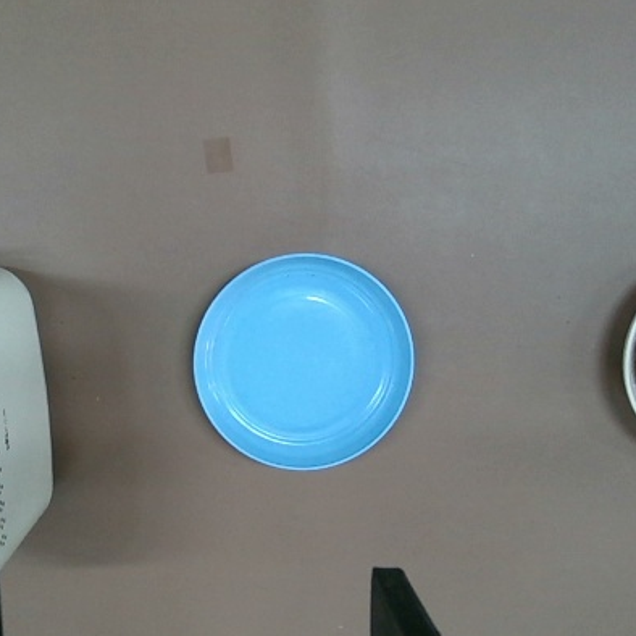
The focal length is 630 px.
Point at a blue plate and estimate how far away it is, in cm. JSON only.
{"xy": [305, 349], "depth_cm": 58.0}
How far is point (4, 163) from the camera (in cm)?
56.1
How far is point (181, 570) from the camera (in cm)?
62.0
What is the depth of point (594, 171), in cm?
56.0
